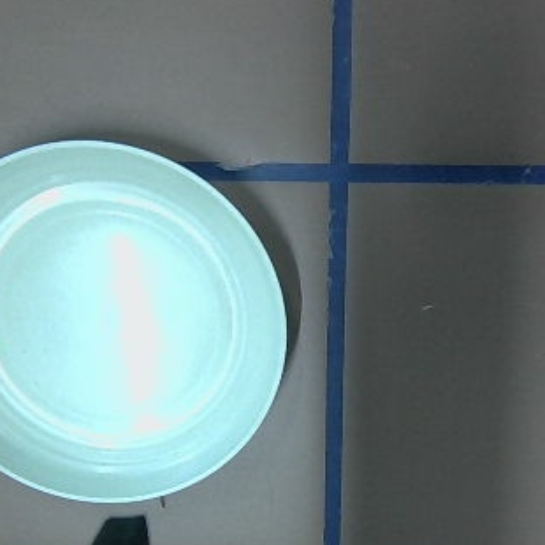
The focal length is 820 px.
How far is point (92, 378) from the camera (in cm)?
46.1
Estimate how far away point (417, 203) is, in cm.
44.1
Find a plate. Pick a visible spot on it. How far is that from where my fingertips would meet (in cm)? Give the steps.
Where the fingertips would meet: pixel (395, 535), depth ≈ 15.9 cm
Plate: pixel (99, 317), depth ≈ 45.2 cm
Ahead = object depth - fingertip depth = 45.2 - 15.9 = 29.3 cm
Right of the fingertips ≈ -14.1 cm
Down from the fingertips ≈ -4.9 cm
Distance = √(ahead² + right² + down²) = √(29.3² + (-14.1)² + (-4.9)²) = 32.9 cm
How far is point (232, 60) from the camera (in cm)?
41.9
